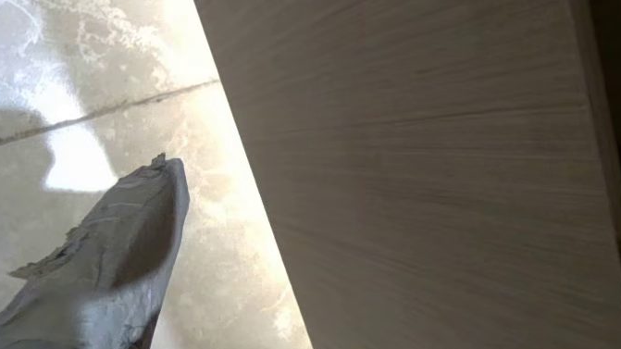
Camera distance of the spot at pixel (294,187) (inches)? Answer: Maybe 11.0 inches.
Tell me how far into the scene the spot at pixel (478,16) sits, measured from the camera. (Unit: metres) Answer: Looks like 0.127 metres.
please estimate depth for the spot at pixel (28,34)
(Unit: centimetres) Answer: It's 50.9 centimetres away.
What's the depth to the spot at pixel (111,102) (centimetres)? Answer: That's 53.2 centimetres.
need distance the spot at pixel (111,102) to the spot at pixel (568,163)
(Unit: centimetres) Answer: Roughly 47.4 centimetres.
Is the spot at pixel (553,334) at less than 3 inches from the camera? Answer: No.
